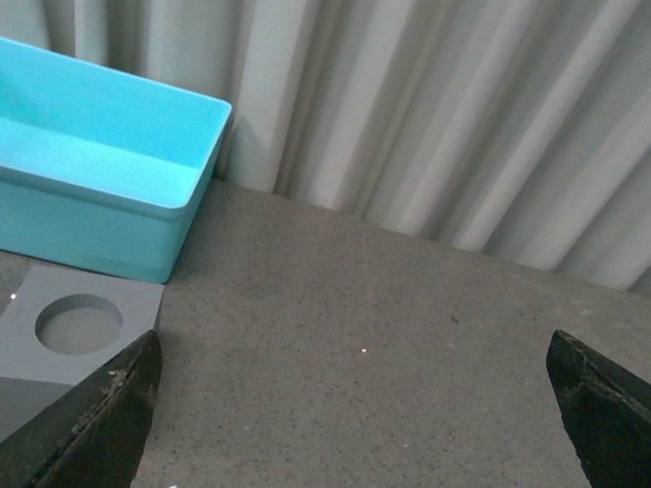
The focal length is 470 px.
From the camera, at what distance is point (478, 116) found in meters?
0.556

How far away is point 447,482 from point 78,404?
1.183 ft

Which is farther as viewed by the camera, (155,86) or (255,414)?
(155,86)

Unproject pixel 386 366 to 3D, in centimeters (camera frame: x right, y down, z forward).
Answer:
(5.6, 11.4, 44.3)

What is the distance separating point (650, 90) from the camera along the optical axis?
0.551 meters

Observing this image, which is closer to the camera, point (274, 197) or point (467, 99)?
point (467, 99)

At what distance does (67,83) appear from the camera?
539 mm

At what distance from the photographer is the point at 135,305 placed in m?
0.316

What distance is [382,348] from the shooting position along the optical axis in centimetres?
45.9

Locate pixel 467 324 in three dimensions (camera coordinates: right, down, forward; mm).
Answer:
(157, 90, 528)

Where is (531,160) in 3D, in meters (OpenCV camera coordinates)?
(0.260, -0.105, 0.601)

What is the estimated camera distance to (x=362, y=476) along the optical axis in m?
0.350

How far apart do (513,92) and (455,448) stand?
41.4cm

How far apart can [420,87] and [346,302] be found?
0.907 ft

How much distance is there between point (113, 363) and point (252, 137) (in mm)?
521

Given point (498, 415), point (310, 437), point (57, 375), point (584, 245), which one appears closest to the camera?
point (57, 375)

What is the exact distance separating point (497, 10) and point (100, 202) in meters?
0.437

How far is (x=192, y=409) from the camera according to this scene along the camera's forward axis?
1.148ft

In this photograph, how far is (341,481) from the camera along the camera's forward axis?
342 millimetres

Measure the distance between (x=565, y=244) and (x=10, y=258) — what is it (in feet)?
2.213

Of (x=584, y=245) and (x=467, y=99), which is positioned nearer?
(x=467, y=99)

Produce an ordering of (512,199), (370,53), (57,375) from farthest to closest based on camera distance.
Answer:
(512,199) > (370,53) > (57,375)

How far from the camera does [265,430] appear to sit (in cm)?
35.4
